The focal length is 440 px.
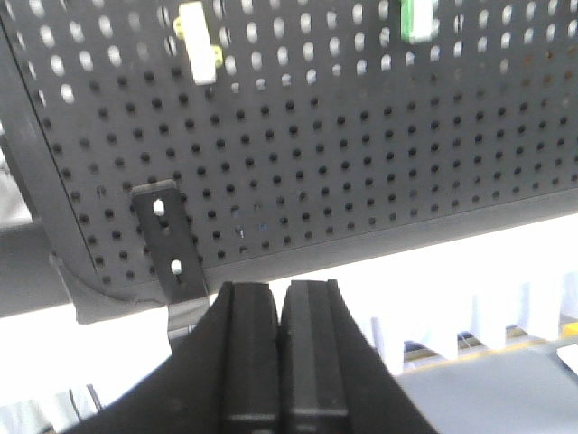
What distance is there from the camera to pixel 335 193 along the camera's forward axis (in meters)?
0.313

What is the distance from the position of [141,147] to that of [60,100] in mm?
52

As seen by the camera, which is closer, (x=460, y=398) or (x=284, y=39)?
(x=284, y=39)

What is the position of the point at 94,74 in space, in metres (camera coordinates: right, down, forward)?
(-0.107, -0.071, 0.259)

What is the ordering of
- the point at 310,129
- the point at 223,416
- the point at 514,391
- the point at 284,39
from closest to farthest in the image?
the point at 223,416 < the point at 284,39 < the point at 310,129 < the point at 514,391

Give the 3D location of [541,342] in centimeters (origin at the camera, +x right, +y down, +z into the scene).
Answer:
(77.6, 42.6, 132.2)

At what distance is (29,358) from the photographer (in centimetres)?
30.9

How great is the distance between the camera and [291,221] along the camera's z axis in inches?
12.47

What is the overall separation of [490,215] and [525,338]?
1.213 meters

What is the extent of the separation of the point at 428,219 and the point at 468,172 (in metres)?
0.044

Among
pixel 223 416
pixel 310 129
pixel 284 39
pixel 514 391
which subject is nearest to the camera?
pixel 223 416

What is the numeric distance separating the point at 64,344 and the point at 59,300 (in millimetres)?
44

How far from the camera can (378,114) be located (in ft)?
0.970

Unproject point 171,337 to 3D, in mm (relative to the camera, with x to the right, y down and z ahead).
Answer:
(-71, 93, 296)

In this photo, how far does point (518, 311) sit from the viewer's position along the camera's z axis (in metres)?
1.332

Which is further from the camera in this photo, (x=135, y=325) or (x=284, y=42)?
(x=135, y=325)

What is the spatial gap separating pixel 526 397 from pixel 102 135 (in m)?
1.301

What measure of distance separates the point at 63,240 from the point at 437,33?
0.903ft

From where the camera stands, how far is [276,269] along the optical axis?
1.083 ft

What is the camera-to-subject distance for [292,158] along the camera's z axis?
0.299 m

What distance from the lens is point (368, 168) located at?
0.310 meters

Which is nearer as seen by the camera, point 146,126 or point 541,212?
point 146,126

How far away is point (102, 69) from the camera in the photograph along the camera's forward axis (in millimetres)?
259
